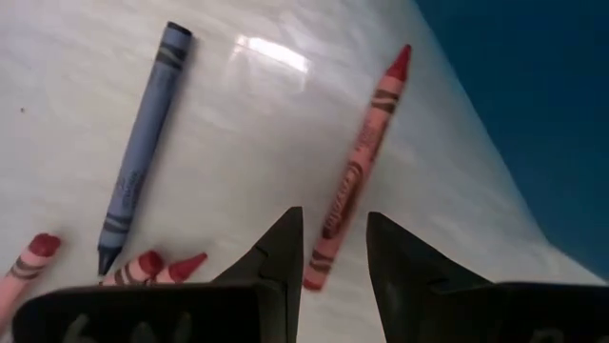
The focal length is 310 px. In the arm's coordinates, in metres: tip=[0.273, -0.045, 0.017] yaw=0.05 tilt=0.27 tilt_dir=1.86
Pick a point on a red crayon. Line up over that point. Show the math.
Red crayon: at (360, 186)
Going straight down, the gripper lands at: (335, 224)
Gap right in the picture: about 0.008 m
Gap up in the picture: about 0.014 m
Picture right, in the arm's axes = (cos(yaw), sin(yaw)) = (cos(0.05), sin(0.05)) = (0.999, 0.050)
Picture up, in the arm's axes = (-sin(yaw), cos(yaw)) = (-0.050, 0.999)
Move = gap right * picture right + gap up * picture up = 0.008 * (0.999, 0.050) + 0.014 * (-0.050, 0.999) = (0.007, 0.014) m
Goal = tip + move = (0.273, -0.045) + (0.007, 0.014) = (0.280, -0.031) m
Distance to move = sqrt(0.007^2 + 0.014^2) = 0.016 m
Lined up before the move (within 0.02 m)? 0.016 < 0.02, so yes
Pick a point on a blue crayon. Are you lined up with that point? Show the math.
Blue crayon: at (143, 152)
Going straight down, the gripper lands at: (335, 224)
Gap right in the picture: about -0.068 m
Gap up in the picture: about 0.024 m
Picture right, in the arm's axes = (cos(yaw), sin(yaw)) = (cos(0.05), sin(0.05)) = (0.999, 0.050)
Picture up, in the arm's axes = (-sin(yaw), cos(yaw)) = (-0.050, 0.999)
Move = gap right * picture right + gap up * picture up = -0.068 * (0.999, 0.050) + 0.024 * (-0.050, 0.999) = (-0.069, 0.021) m
Goal = tip + move = (0.273, -0.045) + (-0.069, 0.021) = (0.204, -0.024) m
Distance to move = sqrt((-0.069)^2 + 0.021^2) = 0.072 m
Lined up (within 0.02 m)? 0.072 >= 0.02, so no
